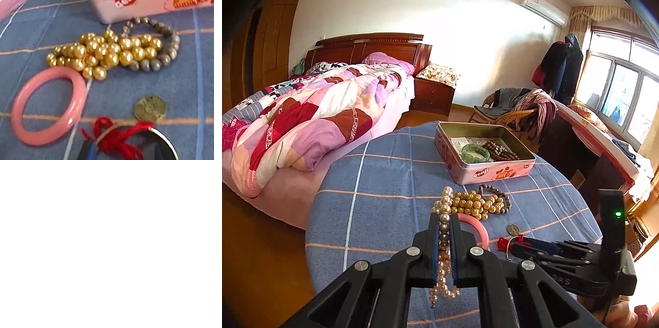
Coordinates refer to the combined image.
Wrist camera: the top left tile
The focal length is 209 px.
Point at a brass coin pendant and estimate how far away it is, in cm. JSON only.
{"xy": [149, 107], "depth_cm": 14.6}
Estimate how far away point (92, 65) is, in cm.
17.5
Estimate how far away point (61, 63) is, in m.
0.194
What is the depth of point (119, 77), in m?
0.171
